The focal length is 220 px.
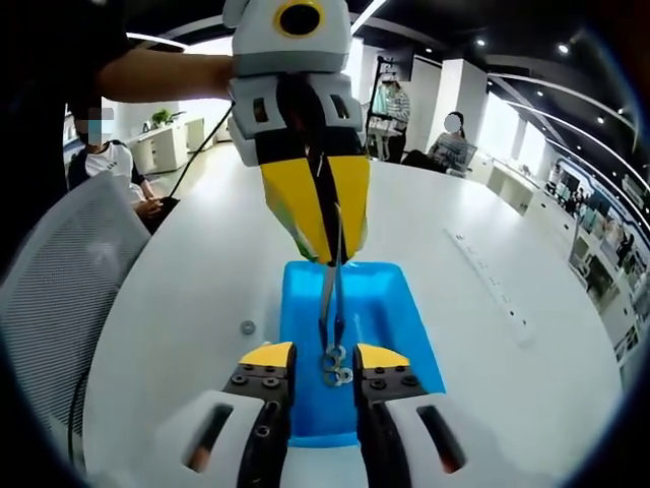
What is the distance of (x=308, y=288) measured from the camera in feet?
0.745

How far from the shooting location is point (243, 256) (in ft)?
0.934

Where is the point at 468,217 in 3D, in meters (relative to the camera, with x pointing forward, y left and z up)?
(0.485, -0.381, 0.084)

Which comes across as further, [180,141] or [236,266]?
[180,141]

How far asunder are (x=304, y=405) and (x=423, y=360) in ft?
0.354

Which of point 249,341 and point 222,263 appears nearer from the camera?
point 249,341

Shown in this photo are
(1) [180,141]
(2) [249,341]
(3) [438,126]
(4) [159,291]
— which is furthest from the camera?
(3) [438,126]

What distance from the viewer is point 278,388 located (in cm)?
6.7

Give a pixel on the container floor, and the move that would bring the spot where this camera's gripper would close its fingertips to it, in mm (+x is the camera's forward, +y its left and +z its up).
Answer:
(381, 306), offset (111, -58, -6)

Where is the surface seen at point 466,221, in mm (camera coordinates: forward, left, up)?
(461, -354, 69)

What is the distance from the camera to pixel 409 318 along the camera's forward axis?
18.4cm

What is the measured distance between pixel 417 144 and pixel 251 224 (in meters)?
4.497

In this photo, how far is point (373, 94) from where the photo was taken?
1458 mm

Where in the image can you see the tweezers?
[339, 291]

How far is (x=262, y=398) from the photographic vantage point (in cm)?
6.0

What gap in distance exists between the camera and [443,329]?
22.1 cm

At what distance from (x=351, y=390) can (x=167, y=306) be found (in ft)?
0.740

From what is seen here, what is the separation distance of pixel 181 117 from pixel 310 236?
15.064 feet

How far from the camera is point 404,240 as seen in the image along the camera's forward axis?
0.358 m
